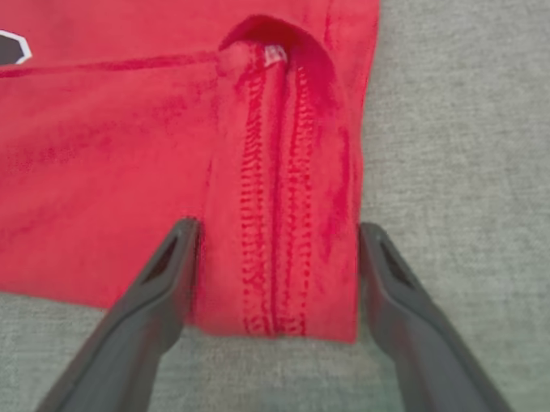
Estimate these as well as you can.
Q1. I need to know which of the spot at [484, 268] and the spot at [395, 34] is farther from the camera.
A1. spot at [395, 34]

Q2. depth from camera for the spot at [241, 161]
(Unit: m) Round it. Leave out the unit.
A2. 0.11

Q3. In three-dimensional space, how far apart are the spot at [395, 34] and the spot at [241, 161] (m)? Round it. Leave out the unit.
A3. 0.07

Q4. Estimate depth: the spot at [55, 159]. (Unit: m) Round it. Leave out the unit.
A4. 0.13

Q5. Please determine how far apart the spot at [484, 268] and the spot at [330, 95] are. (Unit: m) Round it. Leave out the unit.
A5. 0.06

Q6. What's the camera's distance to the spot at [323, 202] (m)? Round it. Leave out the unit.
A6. 0.11

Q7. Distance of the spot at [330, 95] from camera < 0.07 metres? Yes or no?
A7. no

